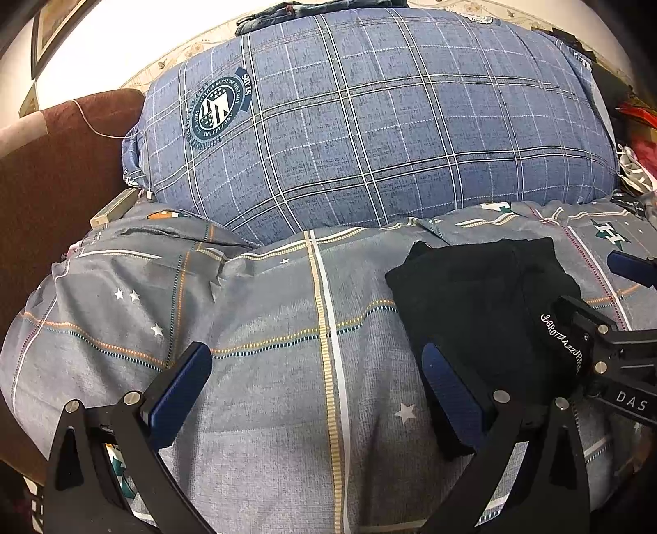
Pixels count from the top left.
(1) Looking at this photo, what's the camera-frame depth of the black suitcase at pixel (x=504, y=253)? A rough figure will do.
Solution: Not in the image.
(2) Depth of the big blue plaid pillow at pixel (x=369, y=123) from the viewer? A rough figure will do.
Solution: 37 centimetres.
